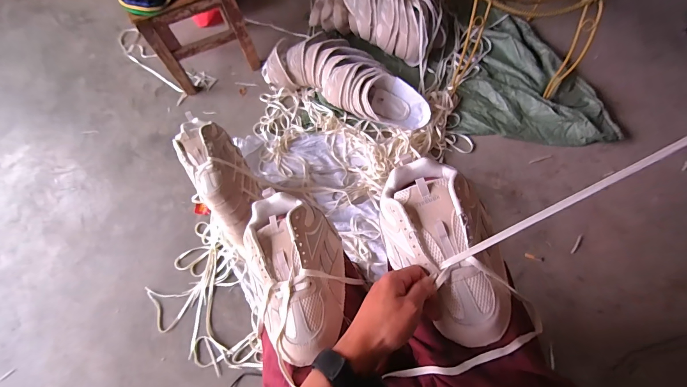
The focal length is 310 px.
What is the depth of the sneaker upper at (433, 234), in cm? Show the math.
Endpoints: (413, 160), (478, 346)
Actual size ≈ 26.0 cm
Size in the image = √((478 - 413)² + (346 - 160)²) = 197 px
Distance = focal length × actual size / size in the image = 310 × 26.0 / 197 = 40.9 cm
